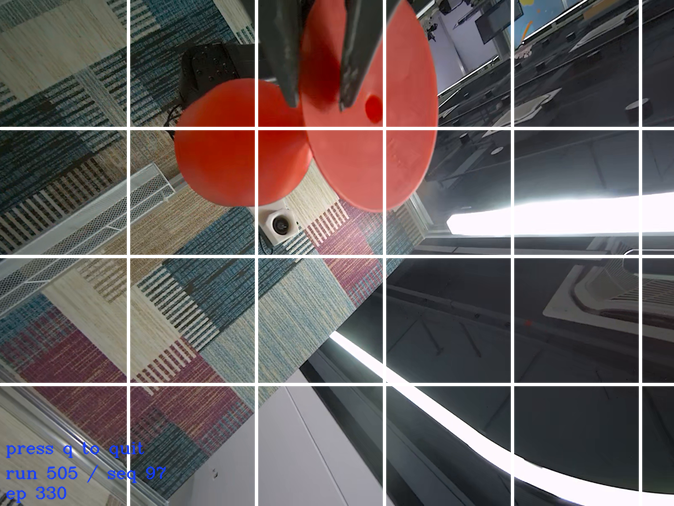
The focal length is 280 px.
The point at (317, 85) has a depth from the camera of 9.0 cm.
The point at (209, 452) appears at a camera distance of 70.5 cm.
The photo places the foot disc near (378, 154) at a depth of 10.9 cm.
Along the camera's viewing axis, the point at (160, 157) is 64.7 cm out.
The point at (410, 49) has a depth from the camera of 11.1 cm.
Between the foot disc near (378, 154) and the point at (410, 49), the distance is 4.0 cm.
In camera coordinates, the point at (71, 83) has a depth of 57.4 cm.
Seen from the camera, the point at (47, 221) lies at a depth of 56.4 cm.
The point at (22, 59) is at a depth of 54.0 cm.
